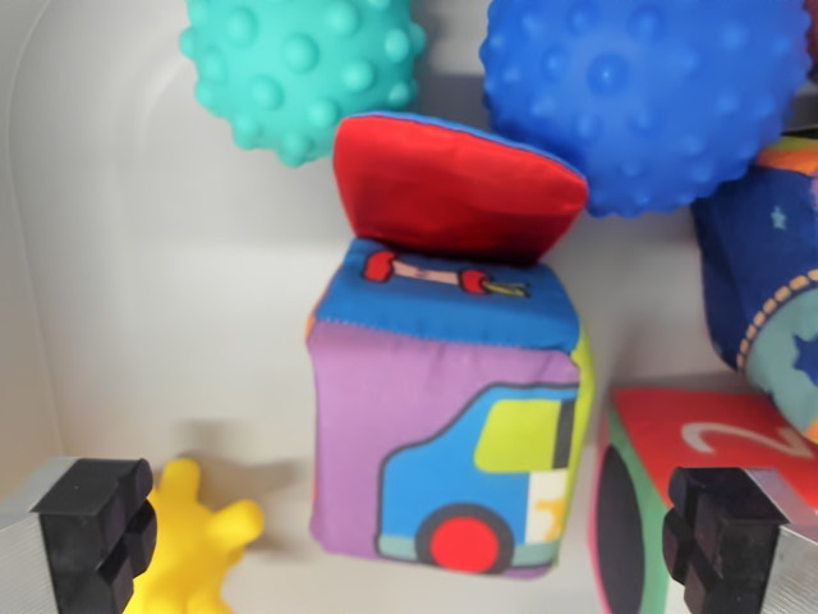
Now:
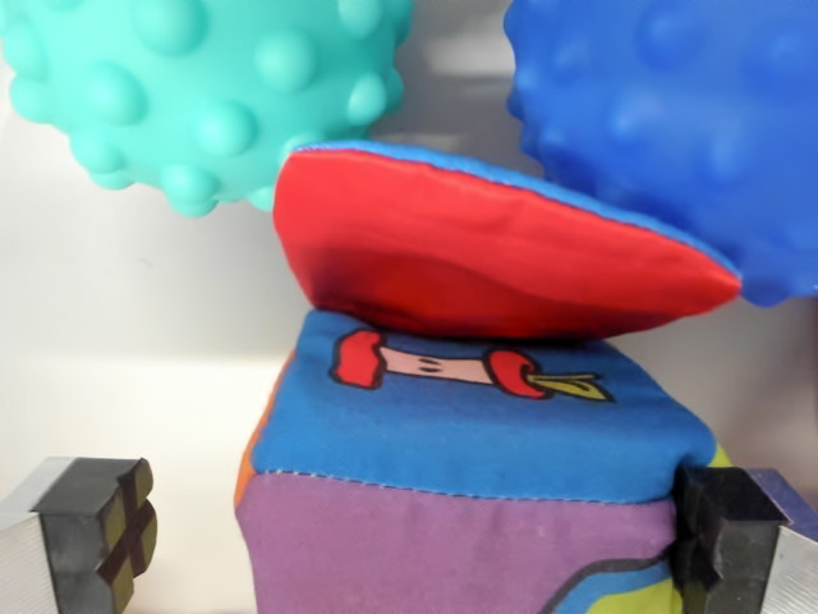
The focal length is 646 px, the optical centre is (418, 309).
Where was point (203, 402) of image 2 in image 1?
[277, 305]
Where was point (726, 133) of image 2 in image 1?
[586, 114]
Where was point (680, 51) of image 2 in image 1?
[562, 73]
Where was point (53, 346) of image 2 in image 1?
[176, 264]
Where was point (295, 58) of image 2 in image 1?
[364, 74]
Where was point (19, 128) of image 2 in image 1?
[161, 114]
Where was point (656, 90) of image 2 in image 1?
[552, 92]
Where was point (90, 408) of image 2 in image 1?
[199, 309]
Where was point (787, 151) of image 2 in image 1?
[615, 123]
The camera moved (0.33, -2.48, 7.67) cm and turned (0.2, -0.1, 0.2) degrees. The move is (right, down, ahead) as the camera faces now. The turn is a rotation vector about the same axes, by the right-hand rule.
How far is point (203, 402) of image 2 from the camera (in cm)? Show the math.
In image 1: (277, 305)
Lens distortion: small
With the camera's turn undone = (277, 305) rotated by (-0.2, 0.1, -0.2) degrees = (278, 308)
Parallax in y = 308 − 402 = -94 px
Pixels from centre = 308 − 309 = -1 px
Depth = (focal length × move down − pixels from centre × move ahead) ÷ parallax = (646 × (-2.48) − (-1) × 7.67) ÷ (-94) = (-1602.08 − (-7.67)) ÷ (-94) = -1594.41 ÷ (-94) = 17.0 cm
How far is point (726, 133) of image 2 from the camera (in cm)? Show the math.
In image 1: (586, 114)
Lens distortion: small
With the camera's turn undone = (586, 114) rotated by (-0.2, 0.1, -0.2) degrees = (586, 116)
Parallax in x = 586 − 726 = -140 px
Pixels from centre = 586 − 418 = 168 px
Depth = (focal length × move right − pixels from centre × move ahead) ÷ parallax = (646 × 0.33 − 168 × 7.67) ÷ (-140) = (213.18 − 1288.56) ÷ (-140) = -1075.38 ÷ (-140) = 7.7 cm
